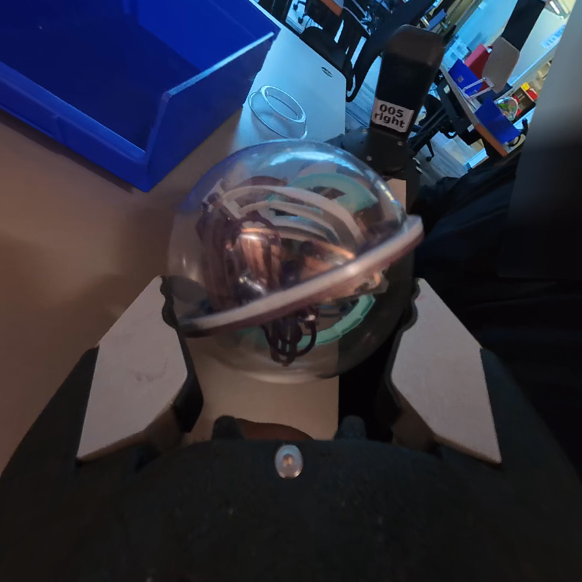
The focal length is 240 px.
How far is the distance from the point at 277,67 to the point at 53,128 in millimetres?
498

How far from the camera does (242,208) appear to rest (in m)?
0.116

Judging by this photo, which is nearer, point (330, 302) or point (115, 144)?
point (330, 302)

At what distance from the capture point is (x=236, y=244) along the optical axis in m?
0.111

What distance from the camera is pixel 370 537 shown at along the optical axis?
0.133ft

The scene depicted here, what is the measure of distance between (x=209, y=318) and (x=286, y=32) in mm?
856

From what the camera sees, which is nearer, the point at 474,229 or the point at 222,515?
the point at 222,515

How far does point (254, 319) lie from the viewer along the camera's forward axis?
93 mm

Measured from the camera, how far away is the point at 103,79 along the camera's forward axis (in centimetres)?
27.1

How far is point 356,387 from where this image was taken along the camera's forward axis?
34.3 cm

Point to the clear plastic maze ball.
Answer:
(289, 261)

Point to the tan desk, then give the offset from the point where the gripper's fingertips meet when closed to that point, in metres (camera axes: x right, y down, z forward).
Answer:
(63,220), offset (-0.180, -0.041, 0.041)

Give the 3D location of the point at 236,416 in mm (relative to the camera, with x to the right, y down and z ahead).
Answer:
(-43, 100, 193)

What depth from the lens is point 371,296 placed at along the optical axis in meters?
0.114

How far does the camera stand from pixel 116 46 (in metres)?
0.303

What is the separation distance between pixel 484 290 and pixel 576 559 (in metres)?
0.309

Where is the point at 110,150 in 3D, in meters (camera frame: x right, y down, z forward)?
(-0.140, -0.109, 0.190)

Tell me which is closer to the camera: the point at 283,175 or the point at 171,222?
the point at 283,175

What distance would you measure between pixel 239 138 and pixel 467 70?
2.929 metres
